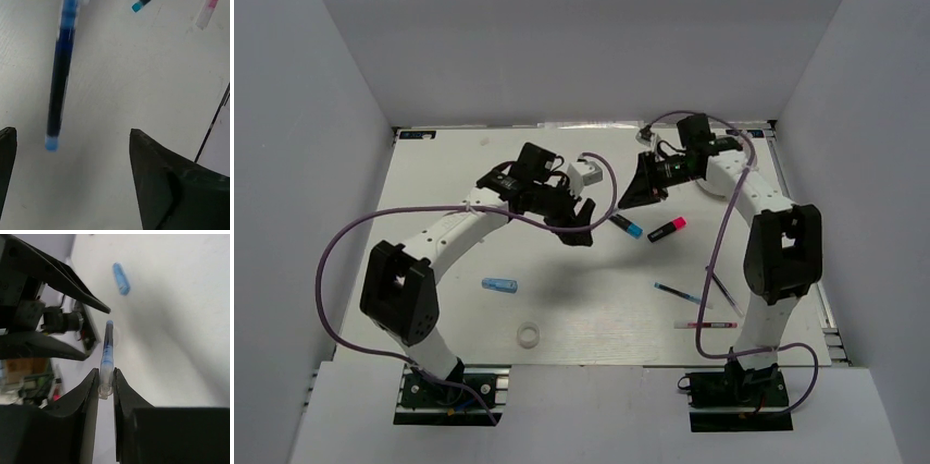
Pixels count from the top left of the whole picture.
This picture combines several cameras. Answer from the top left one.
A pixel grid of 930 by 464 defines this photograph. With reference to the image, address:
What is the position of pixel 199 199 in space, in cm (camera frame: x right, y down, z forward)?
(2.0, 2.0, 6.4)

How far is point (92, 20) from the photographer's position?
11.75 inches

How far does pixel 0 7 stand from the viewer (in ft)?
0.82

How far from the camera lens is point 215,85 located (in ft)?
1.28

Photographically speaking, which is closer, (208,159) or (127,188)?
(127,188)

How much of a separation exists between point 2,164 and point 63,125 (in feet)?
0.58

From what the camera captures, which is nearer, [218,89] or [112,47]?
[112,47]

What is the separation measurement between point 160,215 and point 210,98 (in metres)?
0.33

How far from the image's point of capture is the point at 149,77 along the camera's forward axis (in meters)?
0.34

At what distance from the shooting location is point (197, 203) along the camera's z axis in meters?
0.07

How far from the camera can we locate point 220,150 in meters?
0.41

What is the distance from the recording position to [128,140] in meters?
0.34

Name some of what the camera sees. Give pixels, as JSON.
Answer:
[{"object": "dark-blue pen", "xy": [59, 71]}]

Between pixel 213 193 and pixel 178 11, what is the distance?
33.7cm

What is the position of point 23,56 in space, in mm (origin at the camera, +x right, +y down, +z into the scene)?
(-102, -65, 267)

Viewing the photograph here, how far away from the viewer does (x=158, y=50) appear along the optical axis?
13.48 inches

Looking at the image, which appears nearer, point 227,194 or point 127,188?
point 227,194

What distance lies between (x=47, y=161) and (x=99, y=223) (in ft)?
0.37
